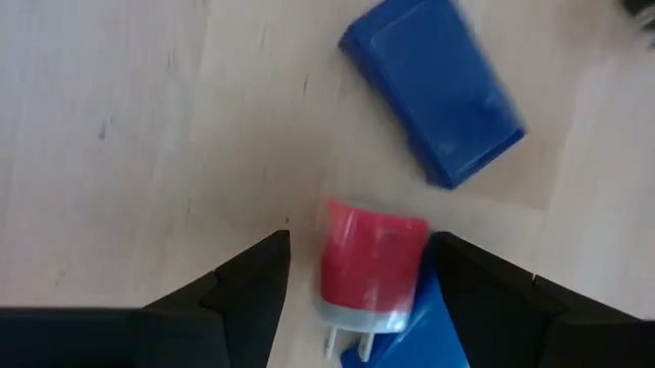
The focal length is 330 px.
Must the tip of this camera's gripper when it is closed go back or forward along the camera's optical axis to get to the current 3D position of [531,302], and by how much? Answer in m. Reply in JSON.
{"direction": "back", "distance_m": 0.048}

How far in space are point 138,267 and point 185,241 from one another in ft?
0.06

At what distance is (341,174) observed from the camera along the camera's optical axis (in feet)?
0.40

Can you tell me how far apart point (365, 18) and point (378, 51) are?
10mm

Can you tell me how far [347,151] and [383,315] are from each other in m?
0.06

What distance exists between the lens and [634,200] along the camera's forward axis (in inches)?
5.84

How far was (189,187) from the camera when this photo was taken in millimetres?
111

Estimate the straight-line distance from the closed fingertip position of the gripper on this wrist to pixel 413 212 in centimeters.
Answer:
3.0

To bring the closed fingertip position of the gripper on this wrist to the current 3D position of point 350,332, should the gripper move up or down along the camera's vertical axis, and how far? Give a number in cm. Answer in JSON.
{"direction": "down", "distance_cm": 3.7}

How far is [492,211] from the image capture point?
134mm

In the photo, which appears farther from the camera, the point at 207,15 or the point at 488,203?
the point at 488,203

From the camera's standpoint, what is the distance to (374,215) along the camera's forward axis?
9.5 cm

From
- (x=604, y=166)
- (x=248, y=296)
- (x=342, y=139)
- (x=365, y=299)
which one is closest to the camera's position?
(x=248, y=296)

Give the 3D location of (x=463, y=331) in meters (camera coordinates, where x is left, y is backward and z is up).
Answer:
(-0.035, -0.087, -0.038)

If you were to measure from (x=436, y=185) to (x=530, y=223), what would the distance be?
0.05 meters

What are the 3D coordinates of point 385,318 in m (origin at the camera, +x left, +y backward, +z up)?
(-0.016, -0.096, -0.038)

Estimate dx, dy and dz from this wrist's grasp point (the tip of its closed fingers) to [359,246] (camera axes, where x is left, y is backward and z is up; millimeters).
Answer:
(2, 15, 2)

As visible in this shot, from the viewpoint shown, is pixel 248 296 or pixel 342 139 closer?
pixel 248 296

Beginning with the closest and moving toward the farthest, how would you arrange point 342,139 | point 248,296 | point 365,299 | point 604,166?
point 248,296 → point 365,299 → point 342,139 → point 604,166

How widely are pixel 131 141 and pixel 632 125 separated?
20.1 centimetres

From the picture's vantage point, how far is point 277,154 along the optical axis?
11.5cm

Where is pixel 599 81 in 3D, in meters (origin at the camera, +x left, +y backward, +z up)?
(-0.113, -0.138, 0.045)

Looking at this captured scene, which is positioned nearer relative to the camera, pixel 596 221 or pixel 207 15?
pixel 207 15

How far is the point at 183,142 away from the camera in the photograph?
109 mm

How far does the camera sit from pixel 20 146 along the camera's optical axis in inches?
3.94

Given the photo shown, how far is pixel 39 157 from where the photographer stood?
0.10 meters
